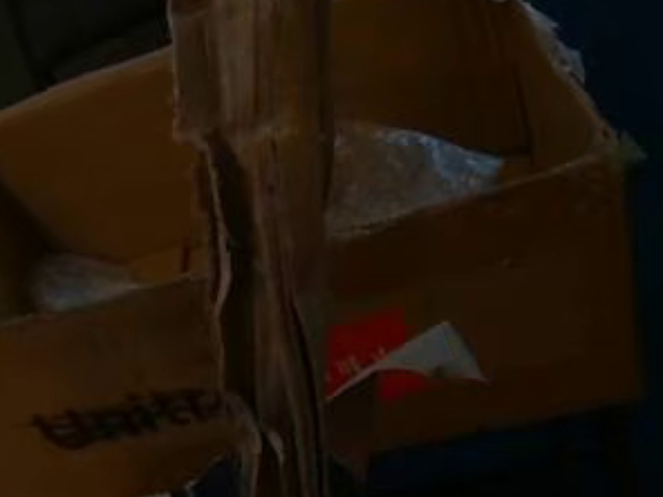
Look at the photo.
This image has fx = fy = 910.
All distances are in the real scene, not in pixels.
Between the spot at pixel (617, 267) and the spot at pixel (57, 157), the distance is four hundred fifty-seven millimetres.
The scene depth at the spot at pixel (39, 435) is five hundred twenty-four millimetres.
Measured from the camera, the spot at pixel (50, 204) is seven hundred fifty-eight millimetres away.
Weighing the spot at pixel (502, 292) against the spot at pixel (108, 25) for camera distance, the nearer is the spot at pixel (502, 292).
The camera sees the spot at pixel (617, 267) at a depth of four hundred sixty-eight millimetres.
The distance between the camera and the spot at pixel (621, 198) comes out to four hundred forty-five millimetres.
